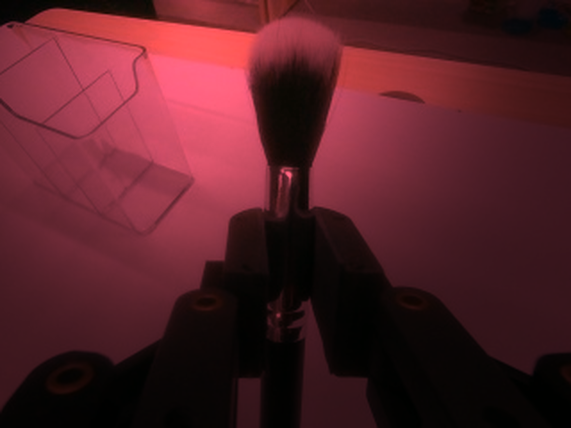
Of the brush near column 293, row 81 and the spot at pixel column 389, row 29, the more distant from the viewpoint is the spot at pixel column 389, row 29.
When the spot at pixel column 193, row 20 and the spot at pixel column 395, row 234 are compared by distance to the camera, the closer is the spot at pixel column 395, row 234.
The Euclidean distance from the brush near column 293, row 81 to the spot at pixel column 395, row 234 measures 181 mm.
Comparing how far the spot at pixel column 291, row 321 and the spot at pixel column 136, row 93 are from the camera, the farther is the spot at pixel column 136, row 93.
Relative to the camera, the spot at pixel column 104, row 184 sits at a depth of 209 mm.
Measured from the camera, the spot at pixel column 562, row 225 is 234 mm away.
